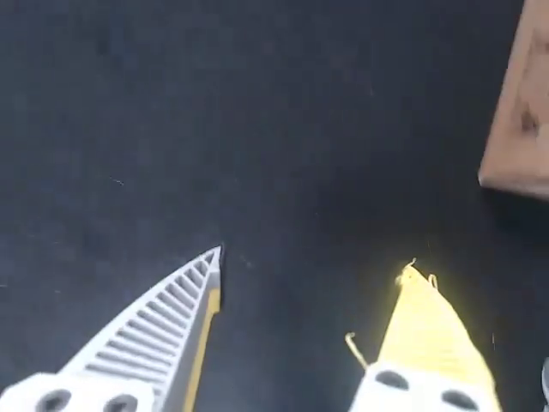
- distance from the cardboard box at (519, 112) to the surface at (366, 289): 4.1 inches
- distance between the surface at (435, 26) and the surface at (526, 333): 6.1 inches
- the surface at (526, 333) range from camera: 7.5 inches
- distance from camera to the cardboard box at (519, 112): 6.7 inches
